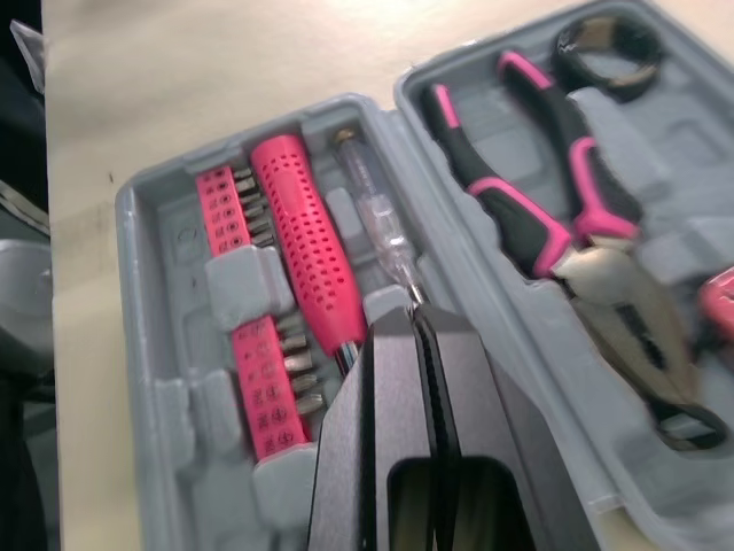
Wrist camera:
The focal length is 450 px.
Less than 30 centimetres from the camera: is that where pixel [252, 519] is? Yep
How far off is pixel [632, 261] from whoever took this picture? About 15.0 centimetres
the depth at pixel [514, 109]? About 19.7 centimetres
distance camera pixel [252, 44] About 26.6 centimetres
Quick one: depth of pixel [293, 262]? About 16.9 centimetres
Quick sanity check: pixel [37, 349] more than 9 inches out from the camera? Yep
